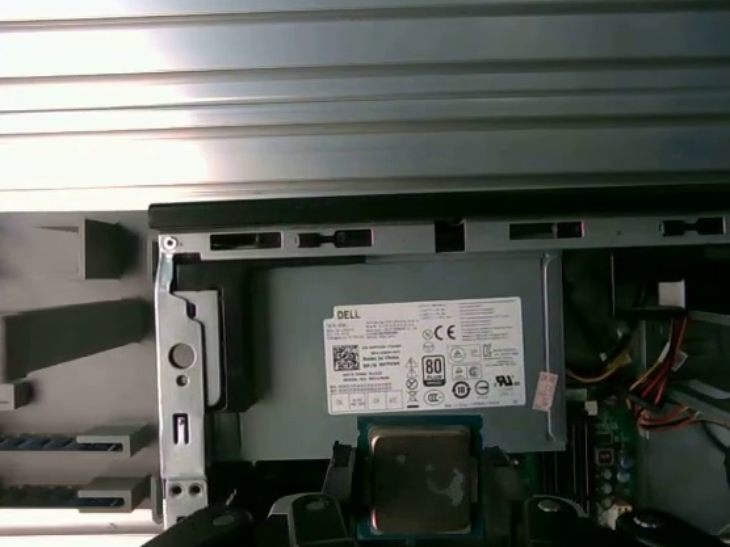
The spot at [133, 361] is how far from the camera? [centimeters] ~36.5 centimeters
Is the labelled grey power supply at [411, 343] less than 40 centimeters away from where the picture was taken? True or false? true
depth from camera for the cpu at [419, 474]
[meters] ~0.151 meters
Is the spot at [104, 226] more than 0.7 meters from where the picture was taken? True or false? false
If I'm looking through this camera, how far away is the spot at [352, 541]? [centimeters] ~9.4 centimeters
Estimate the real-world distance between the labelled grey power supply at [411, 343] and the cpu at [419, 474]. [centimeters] ~6.0 centimeters
